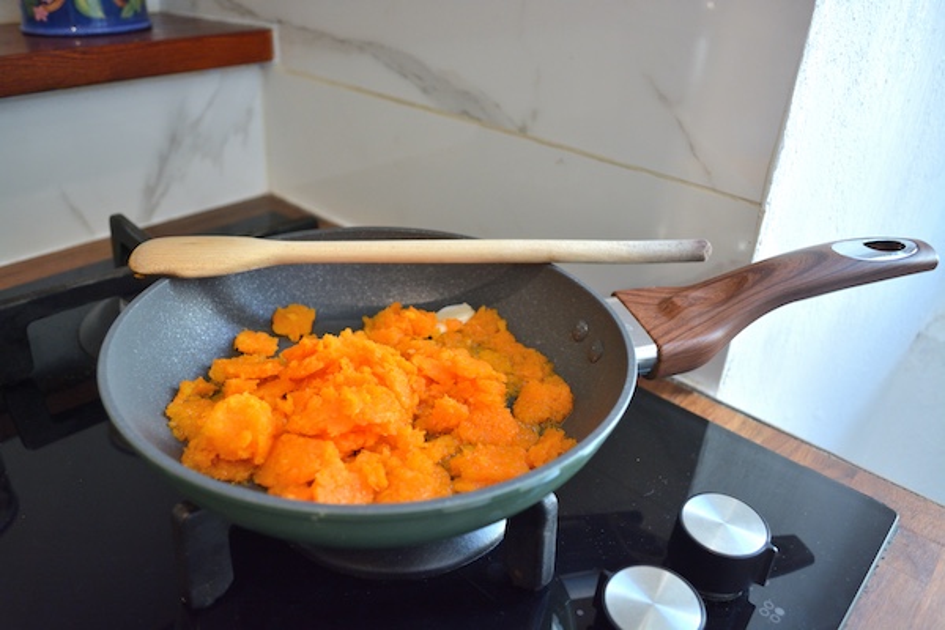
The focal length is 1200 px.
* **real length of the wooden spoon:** 27 centimetres
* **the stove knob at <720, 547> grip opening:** 4 centimetres
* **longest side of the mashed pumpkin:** 18 centimetres
